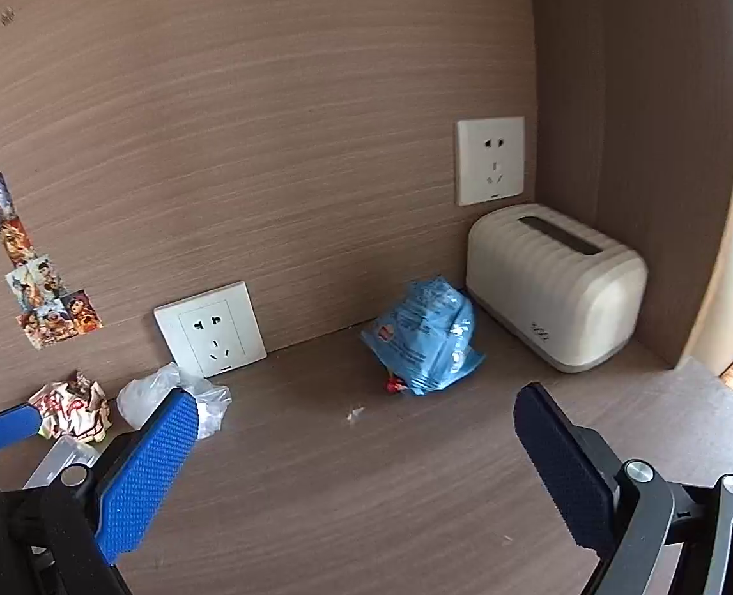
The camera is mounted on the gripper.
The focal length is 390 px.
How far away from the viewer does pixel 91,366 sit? 30.8 centimeters
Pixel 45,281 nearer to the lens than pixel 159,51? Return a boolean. false
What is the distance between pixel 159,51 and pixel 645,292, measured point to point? 45.7 centimeters
